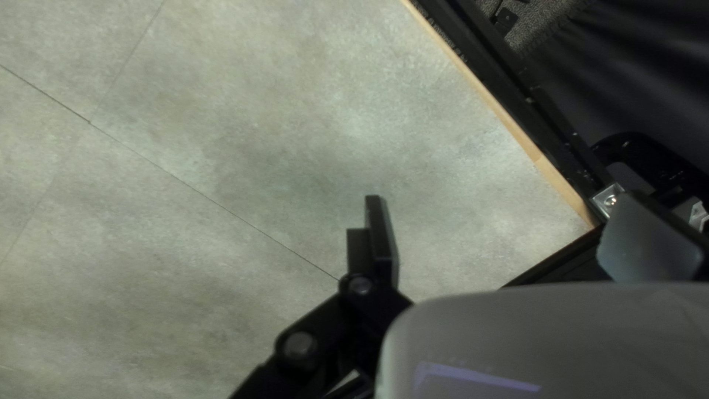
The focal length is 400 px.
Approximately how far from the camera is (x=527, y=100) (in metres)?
0.23

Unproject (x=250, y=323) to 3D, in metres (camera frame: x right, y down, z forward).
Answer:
(-0.085, 0.103, 0.337)

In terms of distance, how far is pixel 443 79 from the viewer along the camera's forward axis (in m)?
0.22

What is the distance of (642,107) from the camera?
2.458ft

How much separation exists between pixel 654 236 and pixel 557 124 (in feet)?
0.43

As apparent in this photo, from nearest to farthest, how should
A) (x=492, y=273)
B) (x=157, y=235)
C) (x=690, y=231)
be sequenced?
(x=690, y=231) → (x=157, y=235) → (x=492, y=273)

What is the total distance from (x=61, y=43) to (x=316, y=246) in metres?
0.19

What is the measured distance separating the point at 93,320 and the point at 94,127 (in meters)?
0.18

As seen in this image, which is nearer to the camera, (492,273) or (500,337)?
(500,337)

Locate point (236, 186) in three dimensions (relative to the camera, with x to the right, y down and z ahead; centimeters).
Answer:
(-7.5, -1.0, 25.8)

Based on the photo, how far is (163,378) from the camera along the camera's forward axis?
0.38 meters

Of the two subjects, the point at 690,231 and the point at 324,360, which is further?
the point at 690,231

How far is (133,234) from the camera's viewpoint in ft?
0.92

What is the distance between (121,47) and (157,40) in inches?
0.78

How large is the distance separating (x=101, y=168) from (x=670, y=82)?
2.893ft

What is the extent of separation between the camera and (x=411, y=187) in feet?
0.86

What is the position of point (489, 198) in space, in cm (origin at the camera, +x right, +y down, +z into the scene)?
(9.2, -0.3, 26.7)

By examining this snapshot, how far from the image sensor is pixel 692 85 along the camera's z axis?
67.6 cm

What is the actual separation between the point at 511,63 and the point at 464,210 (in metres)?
0.10

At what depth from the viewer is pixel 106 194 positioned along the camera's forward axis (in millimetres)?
259

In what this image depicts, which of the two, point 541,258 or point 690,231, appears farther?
point 541,258

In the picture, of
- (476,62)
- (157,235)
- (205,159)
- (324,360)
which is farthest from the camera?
(157,235)

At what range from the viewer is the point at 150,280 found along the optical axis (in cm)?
30.6
